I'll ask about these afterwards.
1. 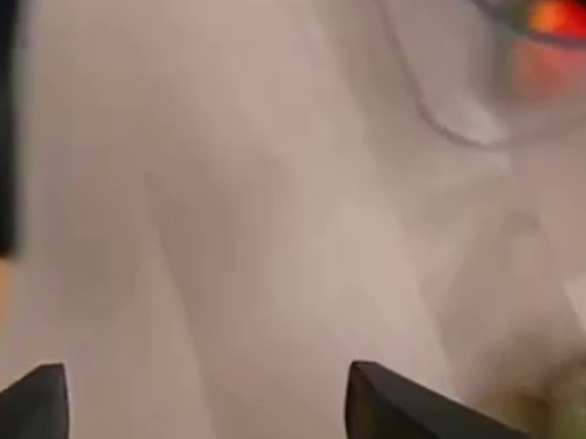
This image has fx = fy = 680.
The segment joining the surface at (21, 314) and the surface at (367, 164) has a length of 6.2 in.
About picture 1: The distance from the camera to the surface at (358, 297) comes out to 10.9 in.
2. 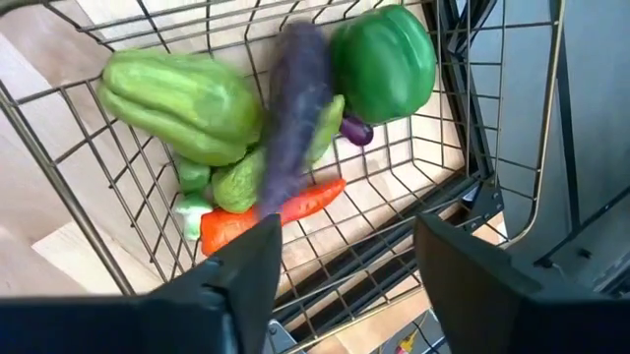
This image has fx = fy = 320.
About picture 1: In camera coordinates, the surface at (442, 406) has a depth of 3.5 in.
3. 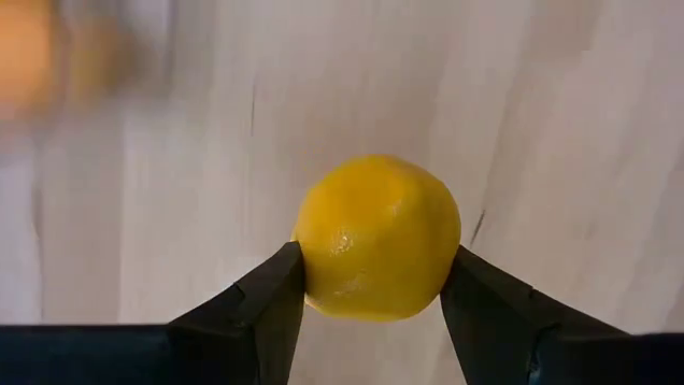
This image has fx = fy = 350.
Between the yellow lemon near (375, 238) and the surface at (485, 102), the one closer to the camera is the yellow lemon near (375, 238).
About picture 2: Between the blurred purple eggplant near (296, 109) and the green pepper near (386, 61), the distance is 2.8 in.
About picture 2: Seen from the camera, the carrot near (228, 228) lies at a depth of 10.2 in.
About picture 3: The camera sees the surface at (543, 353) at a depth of 2.2 in.
